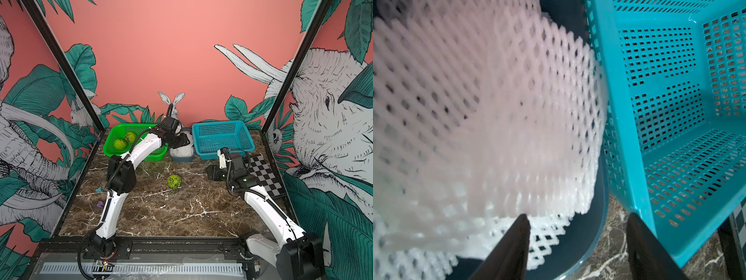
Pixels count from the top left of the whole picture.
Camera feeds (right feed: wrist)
Query: From the wrist camera view, how far is the blue basket near [691, 157] from the fingertips in centimeters?
Result: Approximately 24.6 centimeters.
